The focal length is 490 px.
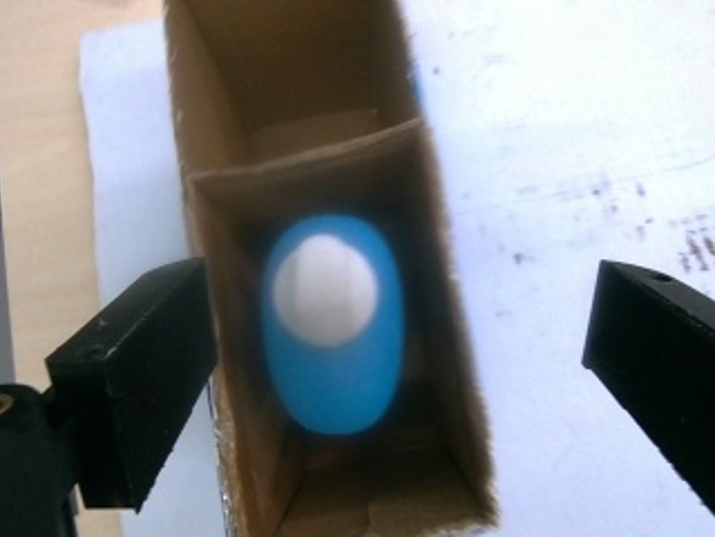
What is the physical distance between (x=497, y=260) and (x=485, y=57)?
158 mm

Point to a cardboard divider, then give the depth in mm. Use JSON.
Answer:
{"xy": [316, 157], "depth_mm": 188}

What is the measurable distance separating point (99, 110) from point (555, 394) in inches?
15.85

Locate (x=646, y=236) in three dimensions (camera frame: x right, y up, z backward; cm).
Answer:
(20.6, 2.3, -34.5)

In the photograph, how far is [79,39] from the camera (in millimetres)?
400

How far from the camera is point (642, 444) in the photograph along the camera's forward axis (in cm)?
32.3

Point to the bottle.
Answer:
(338, 379)

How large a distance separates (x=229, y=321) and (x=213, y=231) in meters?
0.039

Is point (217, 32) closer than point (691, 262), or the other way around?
point (217, 32)

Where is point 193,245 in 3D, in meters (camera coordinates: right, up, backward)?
(-0.064, 0.009, -0.189)

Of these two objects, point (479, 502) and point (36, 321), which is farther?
point (36, 321)

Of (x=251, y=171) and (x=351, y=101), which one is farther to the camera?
(x=351, y=101)

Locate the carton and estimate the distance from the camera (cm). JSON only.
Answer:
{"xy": [215, 124], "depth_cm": 25.3}

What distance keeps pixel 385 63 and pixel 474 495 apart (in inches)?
8.33

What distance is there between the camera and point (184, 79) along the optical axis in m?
0.210

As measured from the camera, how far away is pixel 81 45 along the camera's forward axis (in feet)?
1.291

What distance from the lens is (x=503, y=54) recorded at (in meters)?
0.370

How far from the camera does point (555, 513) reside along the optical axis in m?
0.317

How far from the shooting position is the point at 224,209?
21.7cm

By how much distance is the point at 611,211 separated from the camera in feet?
1.142
